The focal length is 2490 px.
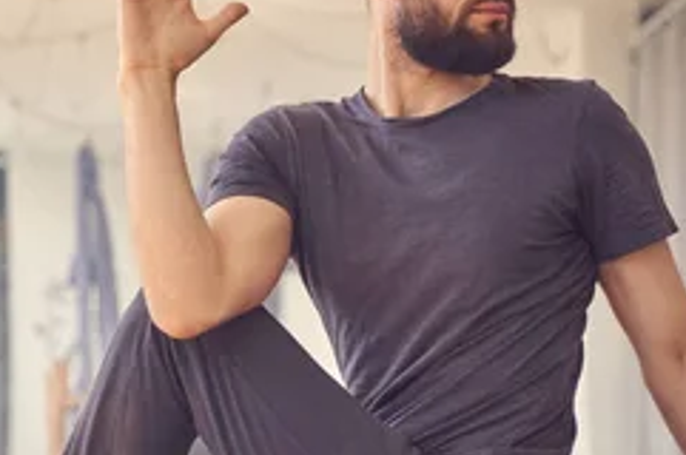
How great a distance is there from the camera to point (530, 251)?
2704 millimetres

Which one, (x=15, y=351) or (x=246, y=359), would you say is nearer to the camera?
(x=246, y=359)

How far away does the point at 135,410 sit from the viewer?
2.66m

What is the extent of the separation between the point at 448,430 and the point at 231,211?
1.08 feet

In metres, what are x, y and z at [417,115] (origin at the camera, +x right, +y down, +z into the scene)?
(0.08, -0.13, 2.82)

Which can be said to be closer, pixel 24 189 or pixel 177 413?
pixel 177 413

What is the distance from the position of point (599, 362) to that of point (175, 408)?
10.4ft

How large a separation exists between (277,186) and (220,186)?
6 cm

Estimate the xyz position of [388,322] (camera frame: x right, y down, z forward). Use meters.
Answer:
(0.05, 0.10, 2.71)

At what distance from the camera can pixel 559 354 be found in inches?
106

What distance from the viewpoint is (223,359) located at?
2.58 m

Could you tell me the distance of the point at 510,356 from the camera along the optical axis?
2673 mm

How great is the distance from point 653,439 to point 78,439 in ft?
10.3

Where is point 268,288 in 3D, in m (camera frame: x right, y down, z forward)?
(-0.08, 0.06, 2.61)

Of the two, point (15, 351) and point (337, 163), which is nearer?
point (337, 163)

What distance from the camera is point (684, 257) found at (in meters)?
5.87

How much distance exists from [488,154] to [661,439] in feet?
10.1

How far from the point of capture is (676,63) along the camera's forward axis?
583cm

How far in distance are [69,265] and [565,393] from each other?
3058 mm

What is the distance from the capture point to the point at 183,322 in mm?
2536

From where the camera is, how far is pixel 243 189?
2.70 m
